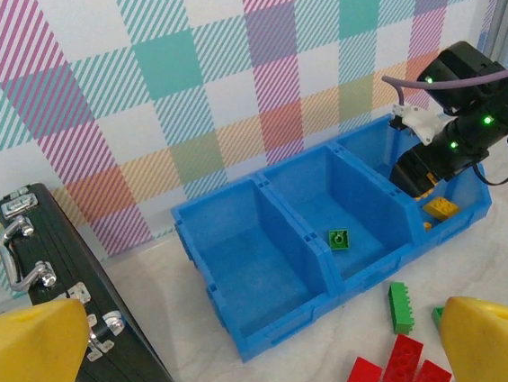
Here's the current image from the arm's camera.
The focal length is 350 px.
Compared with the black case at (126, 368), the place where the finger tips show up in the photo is higher.
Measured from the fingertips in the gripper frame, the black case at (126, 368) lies 132 millimetres left, 241 millimetres down and 162 millimetres forward.
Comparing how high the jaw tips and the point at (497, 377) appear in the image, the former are higher.
